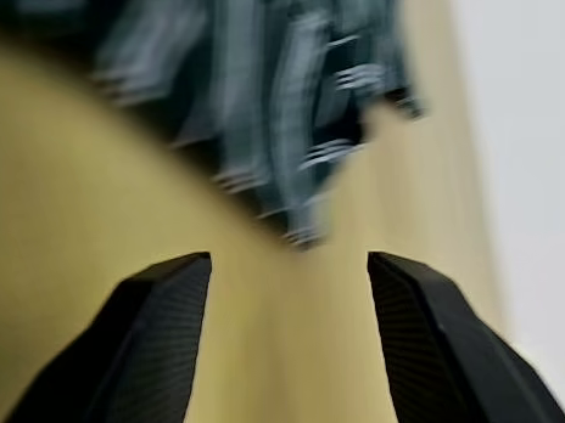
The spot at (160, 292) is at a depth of 6.7 centimetres.
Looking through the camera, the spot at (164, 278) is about 7.1 centimetres away.
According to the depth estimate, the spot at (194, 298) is 8.6 centimetres from the camera.
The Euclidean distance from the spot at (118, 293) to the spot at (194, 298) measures 2.2 centimetres.
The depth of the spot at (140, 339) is 5.8 centimetres.
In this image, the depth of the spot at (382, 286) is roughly 9.0 centimetres.
